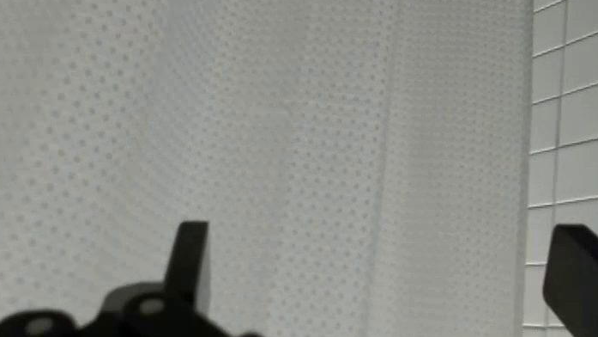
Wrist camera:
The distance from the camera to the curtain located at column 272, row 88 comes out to 589 millimeters.
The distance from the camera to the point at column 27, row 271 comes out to 429 millimeters.
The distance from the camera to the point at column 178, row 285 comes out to 125 millimeters.
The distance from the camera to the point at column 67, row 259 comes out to 445 millimeters.
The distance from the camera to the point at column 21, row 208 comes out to 436 millimeters.
